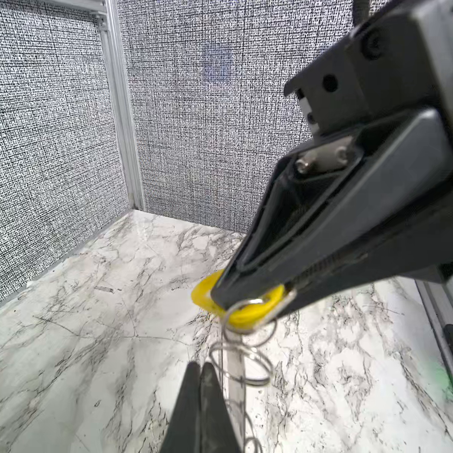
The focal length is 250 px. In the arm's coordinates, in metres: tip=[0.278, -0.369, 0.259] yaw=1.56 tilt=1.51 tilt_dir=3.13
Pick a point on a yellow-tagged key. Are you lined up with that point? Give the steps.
Yellow-tagged key: at (246, 315)
Spot straight below the gripper: (196, 379)
Error right in the image: about 0.016 m
Error up in the image: about 0.000 m
Image right, in the arm's axes = (cos(yaw), sin(yaw)) = (cos(1.56), sin(1.56)) = (0.011, 1.000)
Image up, in the arm's axes = (-sin(yaw), cos(yaw)) = (-1.000, 0.011)
Move = error right * image right + error up * image up = 0.016 * (0.011, 1.000) + 0.000 * (-1.000, 0.011) = (0.000, 0.016) m
Target = tip + move = (0.278, -0.369) + (0.000, 0.016) = (0.278, -0.353) m
Length of the move = sqrt(0.000^2 + 0.016^2) = 0.016 m
Lined up (within 0.02 m)? 0.016 < 0.02, so yes
